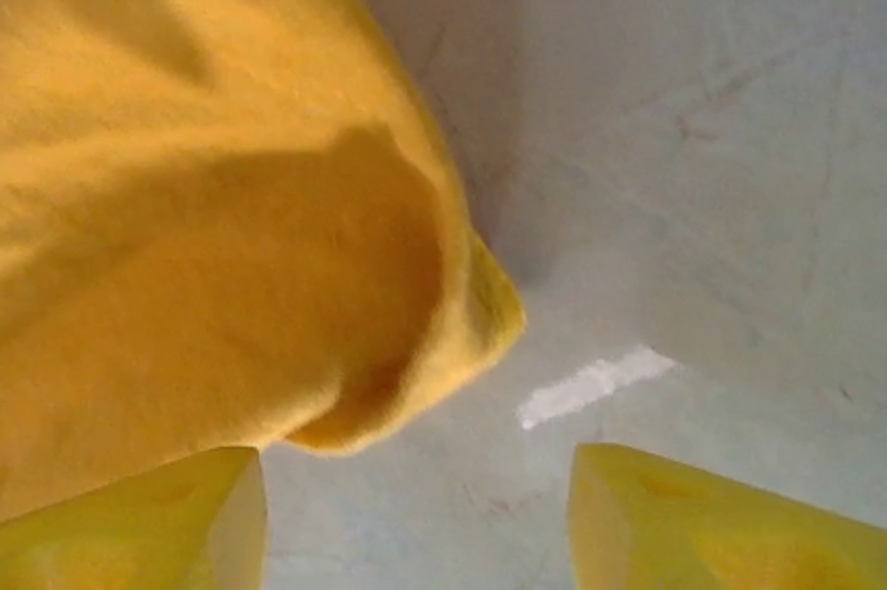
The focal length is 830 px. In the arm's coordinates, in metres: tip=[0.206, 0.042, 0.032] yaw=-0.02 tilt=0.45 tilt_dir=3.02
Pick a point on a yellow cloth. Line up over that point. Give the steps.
Yellow cloth: pixel (100, 194)
Going straight down, the gripper lands at: (479, 385)
Offset right in the picture: about -0.060 m
Offset up in the picture: about 0.018 m
Picture right, in the arm's axes = (cos(yaw), sin(yaw)) = (cos(-0.02), sin(-0.02)) = (1.000, -0.020)
Picture up, in the arm's axes = (-sin(yaw), cos(yaw)) = (0.020, 1.000)
Move = offset right * picture right + offset up * picture up = -0.060 * (1.000, -0.020) + 0.018 * (0.020, 1.000) = (-0.060, 0.019) m
Target = tip + move = (0.206, 0.042) + (-0.060, 0.019) = (0.146, 0.061) m
Distance to move = sqrt((-0.060)^2 + 0.019^2) = 0.063 m
Already lined up (within 0.02 m)? 0.063 >= 0.02, so no
